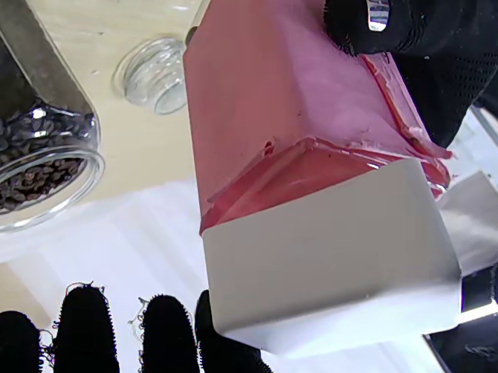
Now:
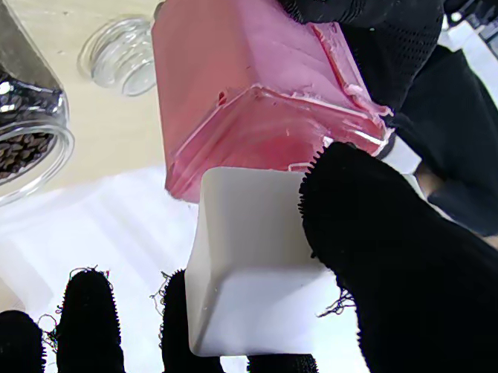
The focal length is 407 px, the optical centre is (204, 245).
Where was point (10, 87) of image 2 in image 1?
[42, 112]
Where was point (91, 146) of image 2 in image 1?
[121, 161]
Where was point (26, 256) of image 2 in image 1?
[54, 269]
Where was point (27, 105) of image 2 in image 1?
[59, 130]
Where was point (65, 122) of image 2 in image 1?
[96, 145]
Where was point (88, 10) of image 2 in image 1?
[124, 30]
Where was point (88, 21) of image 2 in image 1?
[123, 40]
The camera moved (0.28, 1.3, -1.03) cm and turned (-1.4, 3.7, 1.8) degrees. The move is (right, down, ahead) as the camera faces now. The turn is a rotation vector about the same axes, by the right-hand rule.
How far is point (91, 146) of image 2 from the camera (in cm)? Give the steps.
Same point in image 1: (121, 161)
Lens distortion: small
With the camera's turn undone = (121, 161) rotated by (1.4, -3.7, -1.8) degrees = (90, 152)
Disparity in y = 152 - 146 = 6 px, too small to triangulate
Depth ≈ 63.9 cm
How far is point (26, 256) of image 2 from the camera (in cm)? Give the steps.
Same point in image 1: (54, 269)
Lens distortion: small
With the camera's turn undone = (54, 269) rotated by (1.4, -3.7, -1.8) degrees = (24, 265)
Disparity in y = 265 - 256 = 9 px, too small to triangulate
Depth ≈ 60.6 cm
